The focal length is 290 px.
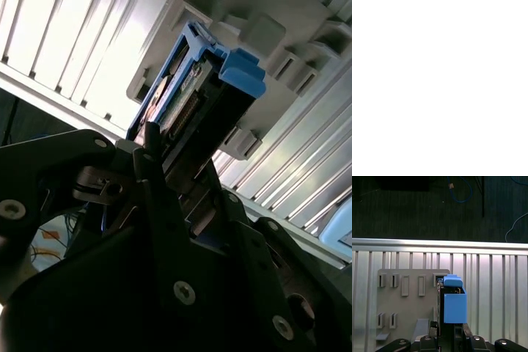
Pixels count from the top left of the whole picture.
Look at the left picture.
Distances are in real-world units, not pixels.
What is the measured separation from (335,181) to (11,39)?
1.731 feet

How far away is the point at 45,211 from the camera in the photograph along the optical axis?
0.094m

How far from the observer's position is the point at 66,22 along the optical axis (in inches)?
14.06

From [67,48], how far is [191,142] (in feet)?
1.075

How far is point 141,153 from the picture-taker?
117mm

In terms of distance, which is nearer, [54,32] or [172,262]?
[172,262]

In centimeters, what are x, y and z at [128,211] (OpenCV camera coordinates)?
(-1.7, 1.3, 10.2)

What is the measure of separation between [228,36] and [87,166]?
0.328 m

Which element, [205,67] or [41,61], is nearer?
[205,67]

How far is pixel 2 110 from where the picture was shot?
123.3 cm

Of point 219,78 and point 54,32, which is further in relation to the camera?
point 54,32

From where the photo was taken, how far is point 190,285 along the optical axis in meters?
0.071

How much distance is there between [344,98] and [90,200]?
0.424m

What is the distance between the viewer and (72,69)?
38.8 cm

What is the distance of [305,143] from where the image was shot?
0.453 metres

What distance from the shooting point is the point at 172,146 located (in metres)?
0.132

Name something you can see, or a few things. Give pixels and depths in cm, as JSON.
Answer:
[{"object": "disk", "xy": [193, 88], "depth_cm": 13.4}]

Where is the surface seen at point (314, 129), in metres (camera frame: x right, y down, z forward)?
(0.203, -0.069, 0.441)
